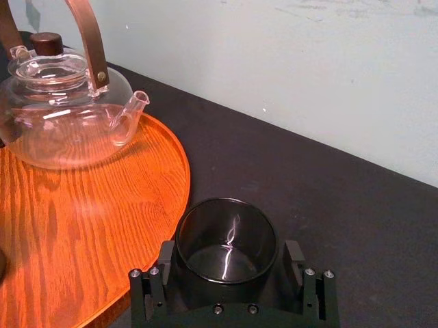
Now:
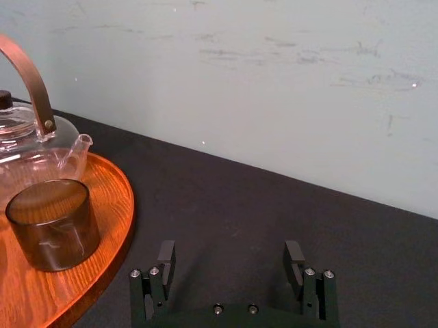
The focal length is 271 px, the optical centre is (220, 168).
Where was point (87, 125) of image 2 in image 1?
[136, 80]
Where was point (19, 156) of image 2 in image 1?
[69, 111]
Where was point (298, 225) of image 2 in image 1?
[382, 223]
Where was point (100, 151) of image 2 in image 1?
[150, 110]
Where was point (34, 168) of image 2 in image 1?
[83, 124]
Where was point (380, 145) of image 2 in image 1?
out of view
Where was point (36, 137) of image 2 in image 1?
[87, 91]
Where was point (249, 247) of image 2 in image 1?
[323, 243]
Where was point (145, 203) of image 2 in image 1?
[200, 176]
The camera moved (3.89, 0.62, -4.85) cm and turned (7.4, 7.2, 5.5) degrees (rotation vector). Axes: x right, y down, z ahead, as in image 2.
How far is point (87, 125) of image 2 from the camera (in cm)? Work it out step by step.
In image 1: (136, 80)
Lens distortion: small
With the camera's turn undone = (136, 80) rotated by (-7.4, -7.2, -5.5) degrees = (94, 124)
Disparity in x = 94 - 87 = 7 px, too small to triangulate
Estimated depth ≈ 55.0 cm
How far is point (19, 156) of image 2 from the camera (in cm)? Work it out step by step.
In image 1: (69, 111)
Lens distortion: small
With the camera's turn undone = (69, 111) rotated by (-7.4, -7.2, -5.5) degrees = (20, 161)
Disparity in y = 161 - 156 = 5 px, too small to triangulate
Estimated depth ≈ 29.2 cm
